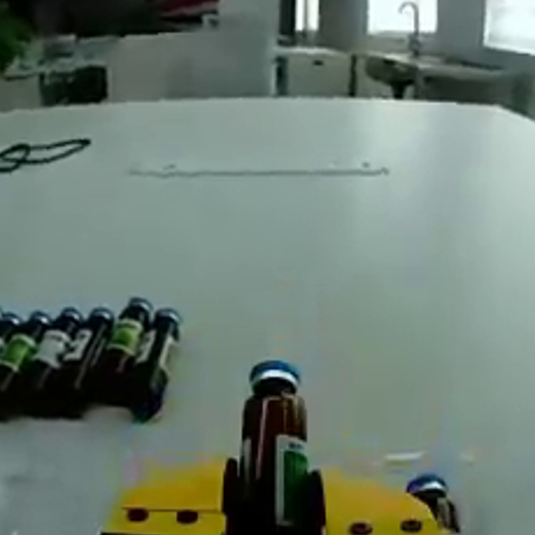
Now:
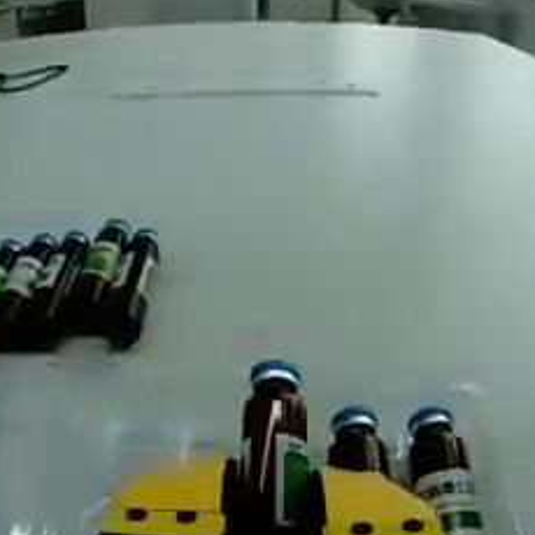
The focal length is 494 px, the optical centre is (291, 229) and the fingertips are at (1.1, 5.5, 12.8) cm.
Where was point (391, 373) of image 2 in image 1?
[394, 440]
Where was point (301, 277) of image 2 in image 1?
[313, 353]
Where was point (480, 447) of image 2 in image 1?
[472, 511]
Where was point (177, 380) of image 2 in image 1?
[195, 445]
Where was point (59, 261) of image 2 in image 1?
[85, 336]
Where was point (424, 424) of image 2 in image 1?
[420, 490]
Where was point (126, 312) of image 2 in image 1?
[148, 385]
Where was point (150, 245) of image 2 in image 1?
[170, 324]
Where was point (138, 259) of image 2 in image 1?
[159, 337]
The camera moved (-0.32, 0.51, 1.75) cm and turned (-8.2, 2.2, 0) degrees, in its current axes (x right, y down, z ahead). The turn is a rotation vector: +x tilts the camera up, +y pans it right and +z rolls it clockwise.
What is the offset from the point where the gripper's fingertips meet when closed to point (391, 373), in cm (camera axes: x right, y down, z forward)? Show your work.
Same point in image 1: (394, 440)
Lens distortion: too large to triangulate
Depth ≈ 18.3 cm
Right of the camera ≈ 3.9 cm
Down from the camera ≈ 5.6 cm
Offset = (right, down, depth) - fingertips = (3.9, 5.6, 18.3) - (1.1, 5.5, 12.8) = (2.8, 0.1, 5.5) cm
If I closed now, would that point be between the fingertips? no
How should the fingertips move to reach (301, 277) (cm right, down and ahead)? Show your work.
Same point in image 1: (313, 353)
Lens distortion: small
Corrected for the turn = (313, 353) rotated by (8.2, -2.2, 0) degrees = (294, 280)
Parallax in x = 294 - 301 = -7 px, too small to triangulate
Depth ≈ 23.6 cm
Right of the camera = (x - centre x) × depth / focal length = (301 - 291) × 23.6 / 494 = 0.5 cm
Down from the camera = (y - centre y) × depth / focal length = (277 - 229) × 23.6 / 494 = 2.3 cm
Offset = (right, down, depth) - fingertips = (0.5, 2.3, 23.6) - (1.1, 5.5, 12.8) = (-0.6, -3.2, 10.8) cm
If I closed now, would that point be between the fingertips? no
